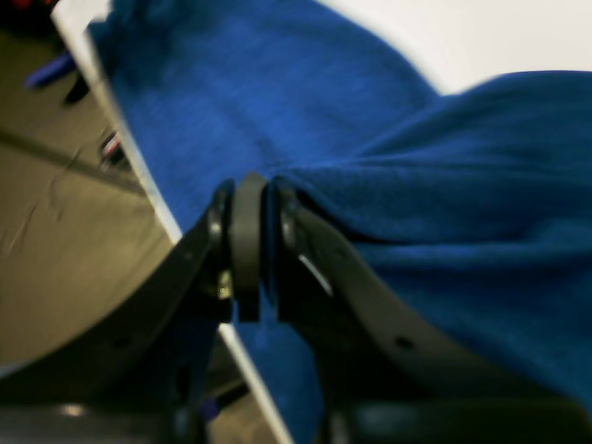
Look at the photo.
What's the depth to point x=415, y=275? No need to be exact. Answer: 15 cm
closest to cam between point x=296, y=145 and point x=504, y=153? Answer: Point x=504, y=153
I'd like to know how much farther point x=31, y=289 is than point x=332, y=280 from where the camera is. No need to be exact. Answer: 109 cm
